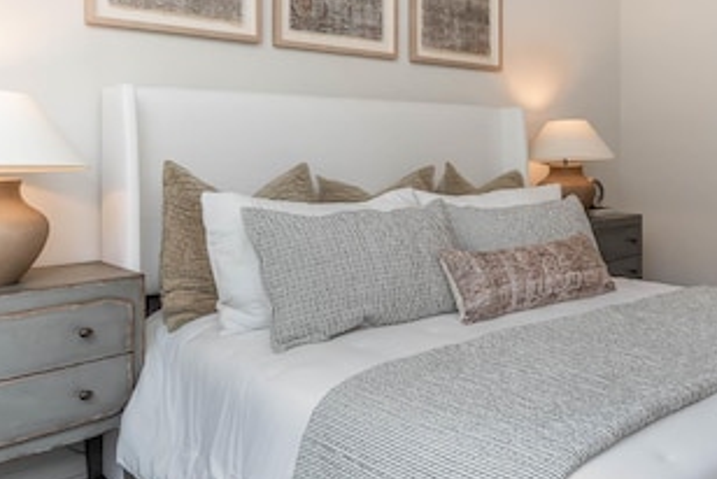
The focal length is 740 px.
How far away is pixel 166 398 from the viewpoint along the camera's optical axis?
2.33 metres

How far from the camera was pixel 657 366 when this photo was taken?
5.55 ft

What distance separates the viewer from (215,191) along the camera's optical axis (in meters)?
2.62

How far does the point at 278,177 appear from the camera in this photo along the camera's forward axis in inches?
110

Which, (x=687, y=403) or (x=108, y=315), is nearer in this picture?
(x=687, y=403)

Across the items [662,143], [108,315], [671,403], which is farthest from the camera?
[662,143]

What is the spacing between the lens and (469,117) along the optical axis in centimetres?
355

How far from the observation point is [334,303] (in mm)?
2209

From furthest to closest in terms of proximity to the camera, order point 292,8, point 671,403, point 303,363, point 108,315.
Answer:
point 292,8, point 108,315, point 303,363, point 671,403

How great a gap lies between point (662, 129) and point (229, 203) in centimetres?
311

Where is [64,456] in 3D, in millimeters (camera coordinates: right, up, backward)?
(-967, -716, -2790)

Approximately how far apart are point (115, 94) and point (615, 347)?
1.80 meters

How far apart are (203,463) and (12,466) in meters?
0.88

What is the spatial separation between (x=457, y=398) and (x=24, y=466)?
1.73m

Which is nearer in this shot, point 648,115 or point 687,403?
point 687,403

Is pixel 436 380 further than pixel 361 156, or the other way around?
pixel 361 156

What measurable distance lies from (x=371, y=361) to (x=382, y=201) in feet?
2.90

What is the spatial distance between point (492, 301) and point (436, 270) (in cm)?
21

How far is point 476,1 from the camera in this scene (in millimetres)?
3701

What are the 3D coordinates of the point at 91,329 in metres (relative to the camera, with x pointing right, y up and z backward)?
(-0.75, -0.24, -2.32)

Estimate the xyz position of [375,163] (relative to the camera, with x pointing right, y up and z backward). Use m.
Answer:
(0.08, 0.33, -3.21)

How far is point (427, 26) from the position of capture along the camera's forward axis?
3.52 metres

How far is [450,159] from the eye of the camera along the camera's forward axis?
347 cm
